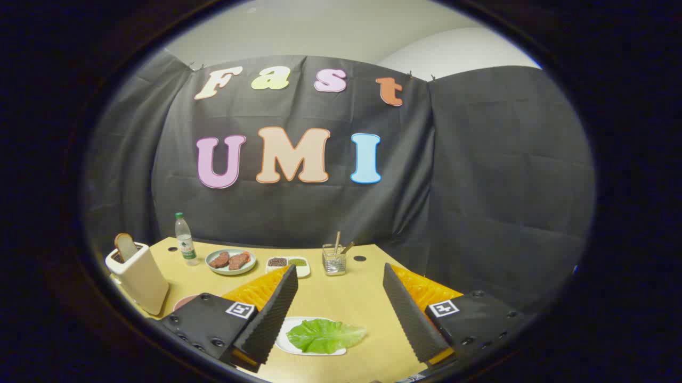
Tell me how far into the scene the surface at (357, 317) sits, measured from the camera. Give it in centimetres. Format: JSON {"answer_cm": 33.7}
At which pixel can you see the bench, and how far away, in centimetres? Format: JSON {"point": [346, 298], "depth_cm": 42.8}
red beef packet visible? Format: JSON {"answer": false}
Estimate how far the surface at (230, 241) lies from the surface at (321, 310) in the physical scene. Give it in centimetres. Format: JSON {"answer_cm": 68.9}
